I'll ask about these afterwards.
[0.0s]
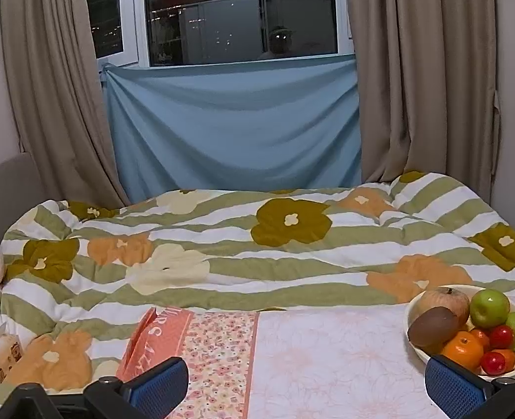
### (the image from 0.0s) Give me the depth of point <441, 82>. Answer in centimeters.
around 127.2 cm

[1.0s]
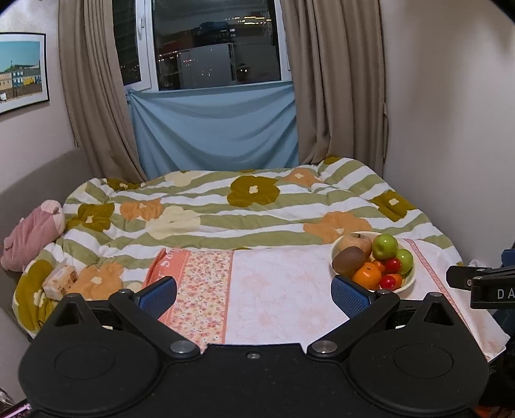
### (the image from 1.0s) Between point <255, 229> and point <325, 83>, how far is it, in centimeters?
around 92.5 cm

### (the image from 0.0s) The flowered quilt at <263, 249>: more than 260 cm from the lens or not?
no

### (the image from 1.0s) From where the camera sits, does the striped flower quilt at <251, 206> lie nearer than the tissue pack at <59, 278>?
no

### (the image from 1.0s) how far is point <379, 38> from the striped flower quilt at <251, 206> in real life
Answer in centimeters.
around 136.2 cm

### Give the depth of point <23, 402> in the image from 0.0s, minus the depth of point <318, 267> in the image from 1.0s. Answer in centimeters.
-41.6 cm

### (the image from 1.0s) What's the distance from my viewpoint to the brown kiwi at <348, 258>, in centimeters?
around 41.1 cm

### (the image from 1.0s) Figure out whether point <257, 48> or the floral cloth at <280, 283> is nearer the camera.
the floral cloth at <280, 283>

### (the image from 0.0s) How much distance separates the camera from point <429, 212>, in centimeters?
around 119.5 cm

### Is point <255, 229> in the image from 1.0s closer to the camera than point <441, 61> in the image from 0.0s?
yes

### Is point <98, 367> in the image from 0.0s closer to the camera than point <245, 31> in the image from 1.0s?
yes

